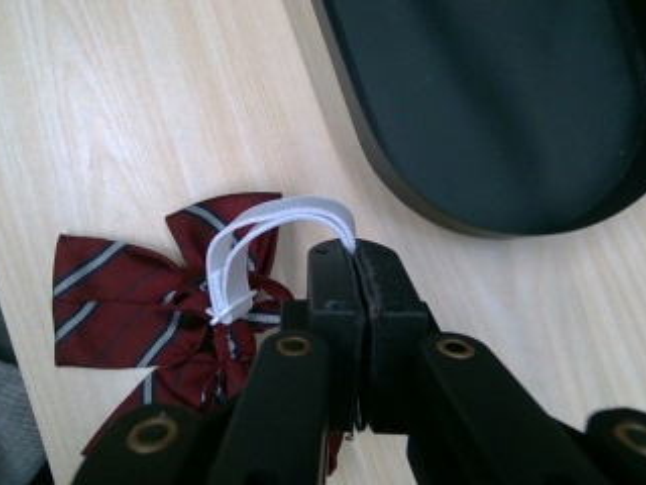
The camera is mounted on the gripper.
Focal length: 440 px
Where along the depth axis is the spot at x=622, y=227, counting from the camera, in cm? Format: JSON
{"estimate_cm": 22.8}
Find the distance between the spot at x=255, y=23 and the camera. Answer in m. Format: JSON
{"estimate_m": 0.224}
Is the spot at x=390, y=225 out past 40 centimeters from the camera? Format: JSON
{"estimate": false}
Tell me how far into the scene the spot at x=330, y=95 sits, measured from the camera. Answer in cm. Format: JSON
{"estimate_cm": 22.3}
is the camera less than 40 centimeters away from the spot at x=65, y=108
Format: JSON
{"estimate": true}
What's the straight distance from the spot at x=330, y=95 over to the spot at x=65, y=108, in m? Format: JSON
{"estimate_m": 0.135}
